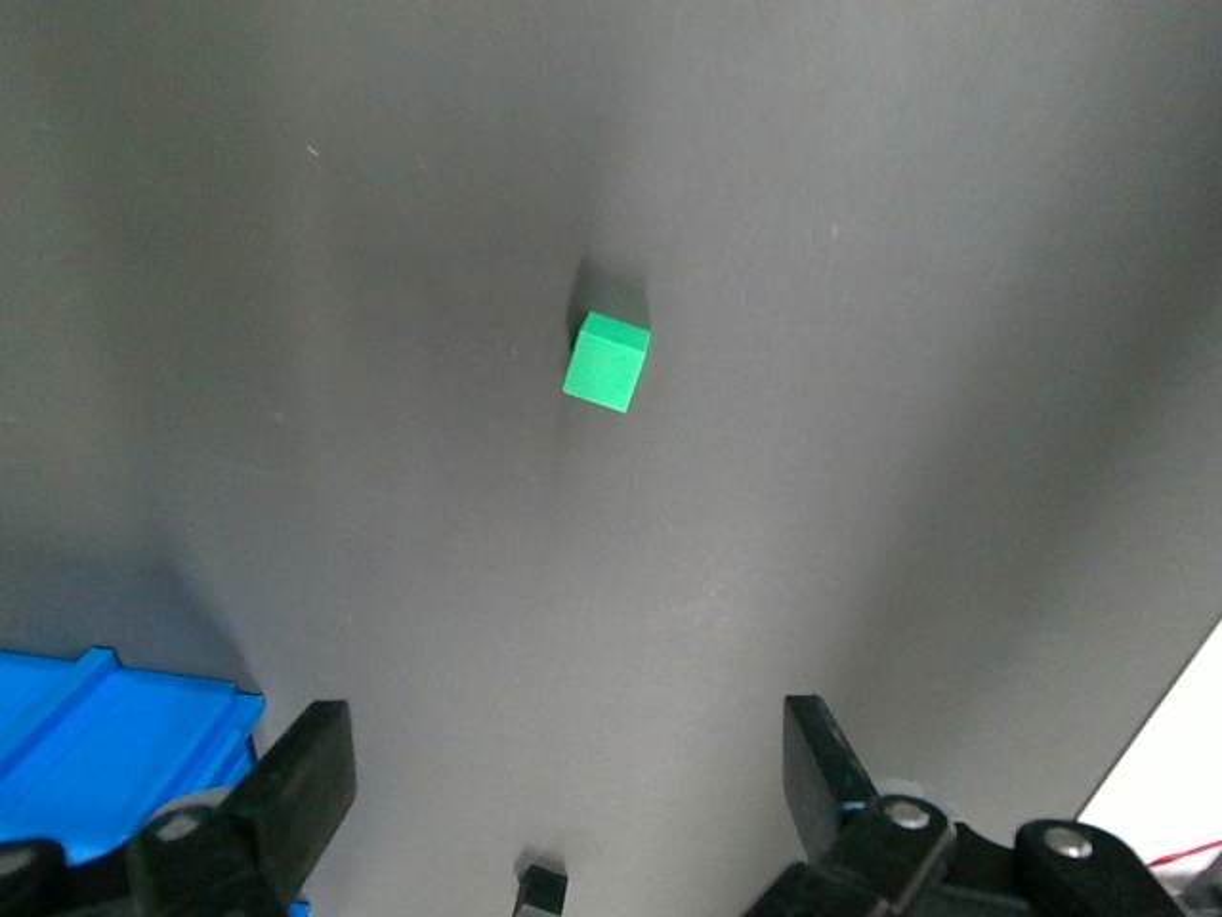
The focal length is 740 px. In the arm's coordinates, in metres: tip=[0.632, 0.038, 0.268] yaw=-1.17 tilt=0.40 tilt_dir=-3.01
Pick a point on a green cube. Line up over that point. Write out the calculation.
Green cube: at (608, 354)
Where the gripper would land: (652, 354)
Gap right in the picture ≈ -0.020 m
Gap up in the picture ≈ 0.011 m
Picture right, in the arm's axes = (cos(yaw), sin(yaw)) = (cos(-1.17), sin(-1.17)) = (0.390, -0.921)
Picture up, in the arm's axes = (-sin(yaw), cos(yaw)) = (0.921, 0.390)
Move = gap right × picture right + gap up × picture up = -0.020 × (0.390, -0.921) + 0.011 × (0.921, 0.390) = (0.002, 0.023) m
Target = tip + move = (0.632, 0.038) + (0.002, 0.023) = (0.634, 0.061) m
Length of the move = √(0.002² + 0.023²) = 0.023 m
Lined up before moving (within 0.02 m)? 0.023 ≥ 0.02, so no
